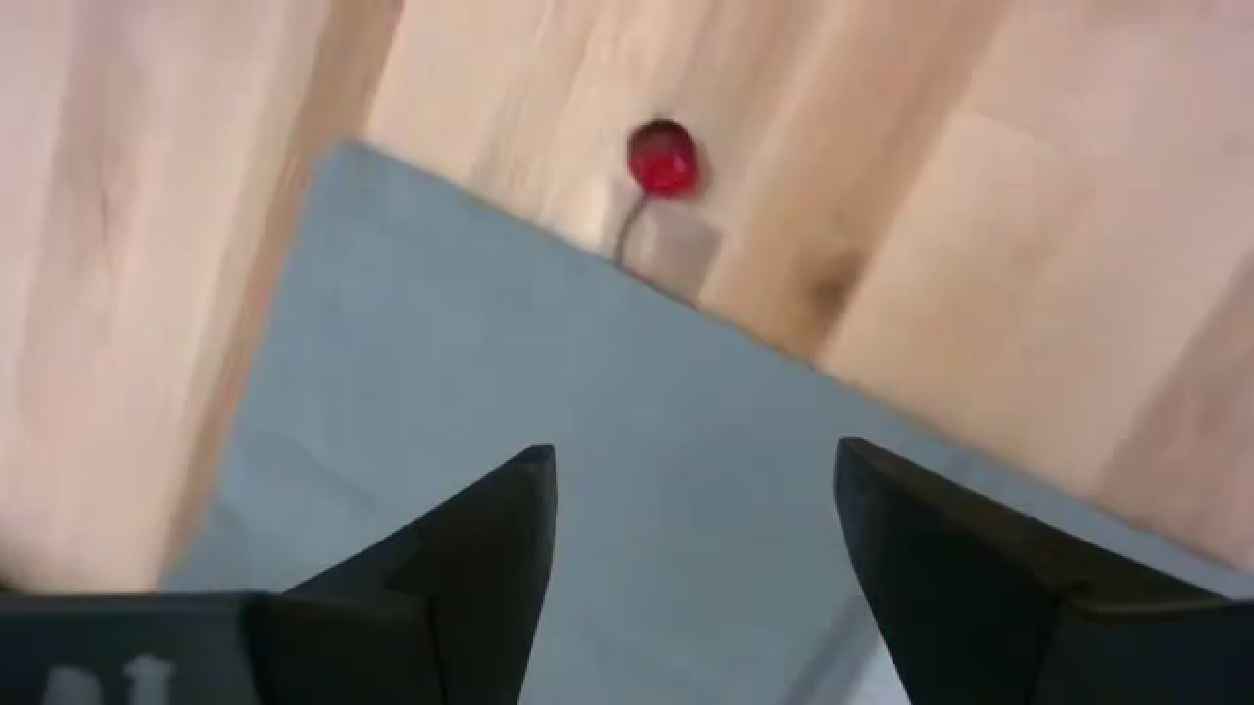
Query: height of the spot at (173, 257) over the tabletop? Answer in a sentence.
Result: The spot at (173, 257) is 0 millimeters above the tabletop.
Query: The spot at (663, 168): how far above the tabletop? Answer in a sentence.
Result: The spot at (663, 168) is 17 millimeters above the tabletop.
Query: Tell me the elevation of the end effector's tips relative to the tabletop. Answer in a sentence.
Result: The fingertips are 103 millimeters off the tabletop.
